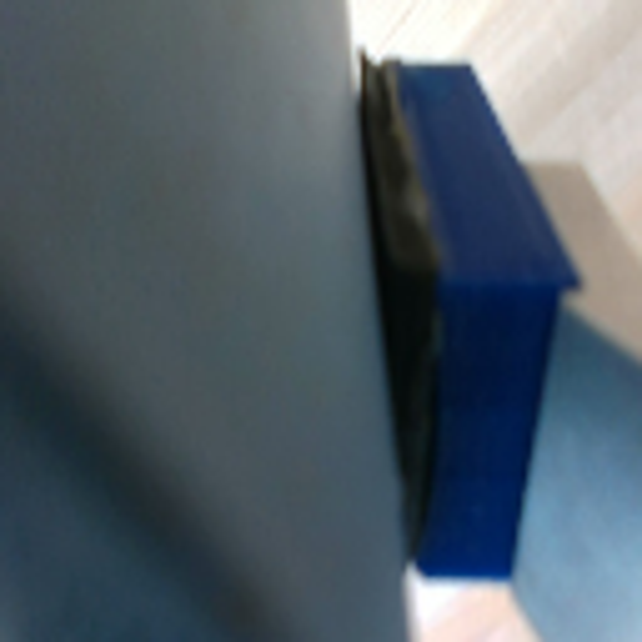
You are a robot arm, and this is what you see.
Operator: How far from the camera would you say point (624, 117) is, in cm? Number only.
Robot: 20.5
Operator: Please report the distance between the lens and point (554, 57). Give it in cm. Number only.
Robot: 19.4
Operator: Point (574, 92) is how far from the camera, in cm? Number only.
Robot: 20.0
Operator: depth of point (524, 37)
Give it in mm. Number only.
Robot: 191
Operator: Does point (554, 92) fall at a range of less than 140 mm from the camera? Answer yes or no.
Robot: No
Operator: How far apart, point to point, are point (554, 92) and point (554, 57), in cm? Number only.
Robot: 0.9
